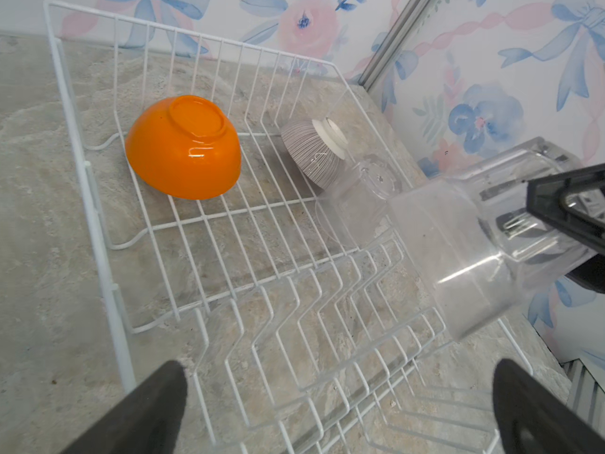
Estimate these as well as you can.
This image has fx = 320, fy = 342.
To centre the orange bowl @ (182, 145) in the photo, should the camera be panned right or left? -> Left
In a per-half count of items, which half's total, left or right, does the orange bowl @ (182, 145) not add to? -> Right
